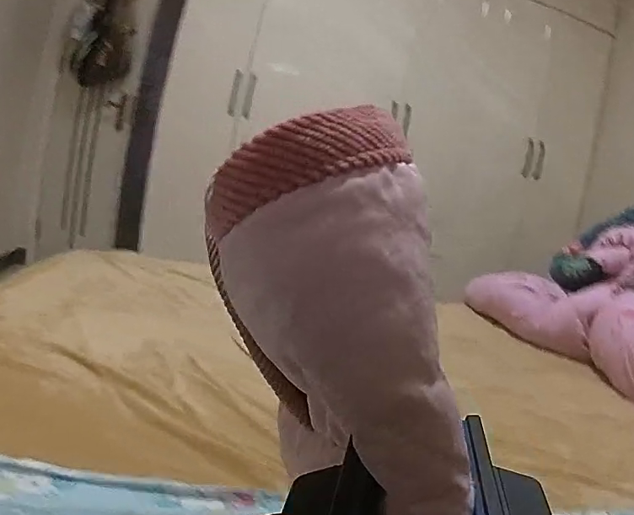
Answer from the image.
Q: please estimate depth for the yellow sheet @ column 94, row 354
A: 82.5 cm
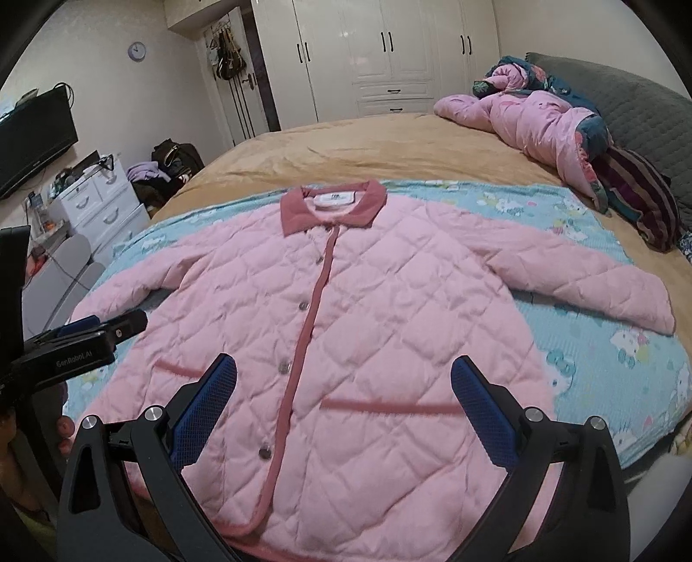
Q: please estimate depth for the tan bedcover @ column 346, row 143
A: 103.1 cm
